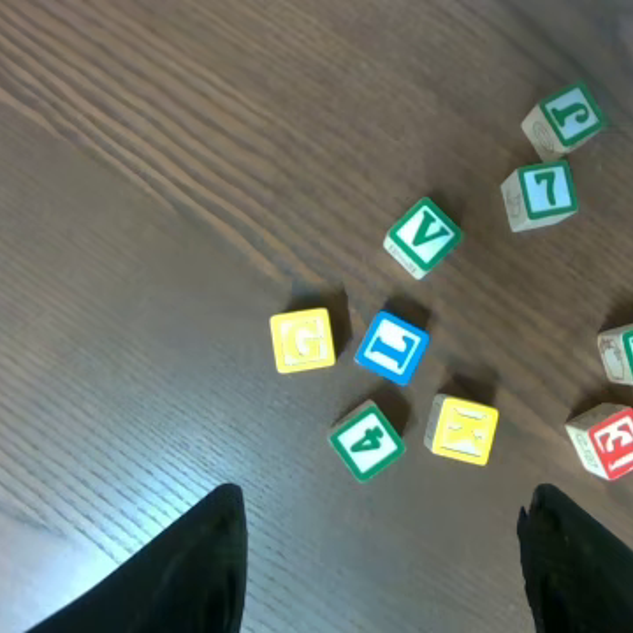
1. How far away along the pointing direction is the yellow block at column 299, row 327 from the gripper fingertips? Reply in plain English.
Close to 19.1 cm.
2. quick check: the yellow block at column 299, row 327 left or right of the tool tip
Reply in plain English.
Left, as far as I can tell.
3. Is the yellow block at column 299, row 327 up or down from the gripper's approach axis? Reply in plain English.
Shift down.
